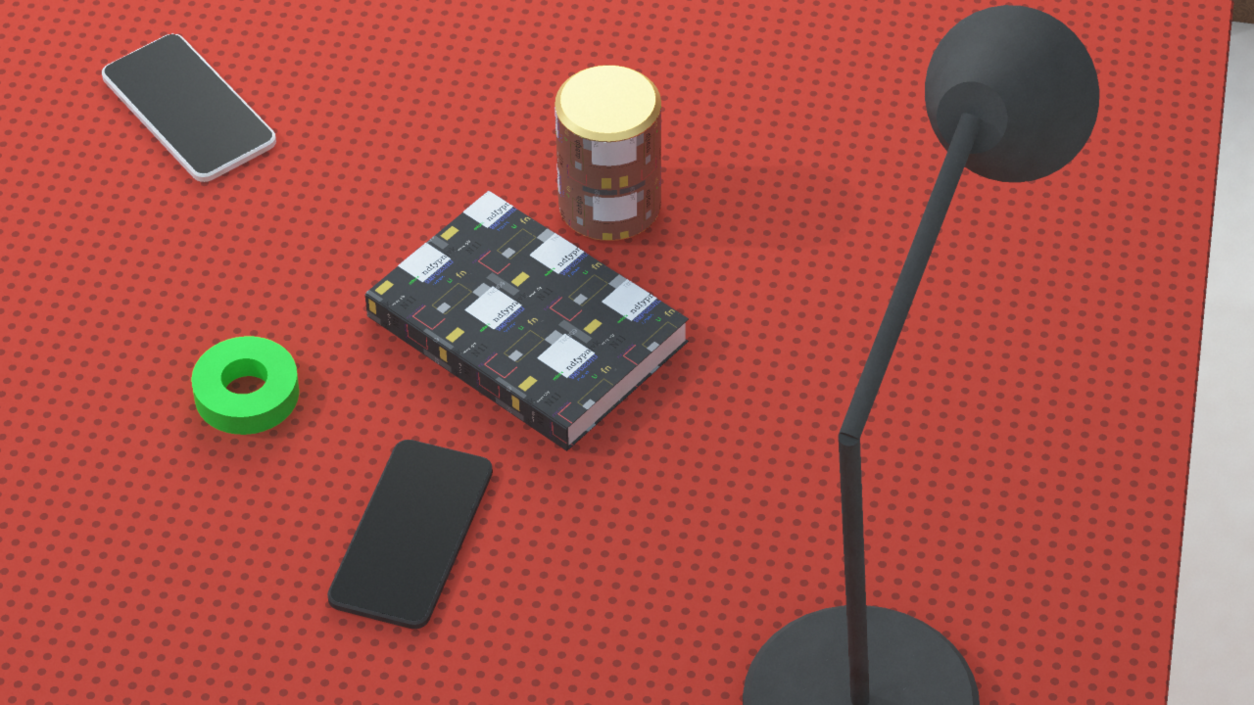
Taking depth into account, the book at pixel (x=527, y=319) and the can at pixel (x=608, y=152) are 0.13m apart.
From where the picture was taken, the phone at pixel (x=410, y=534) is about 2.12m away.
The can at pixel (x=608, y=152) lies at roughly 2.22m from the camera.
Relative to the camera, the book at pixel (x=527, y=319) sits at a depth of 2.22m.
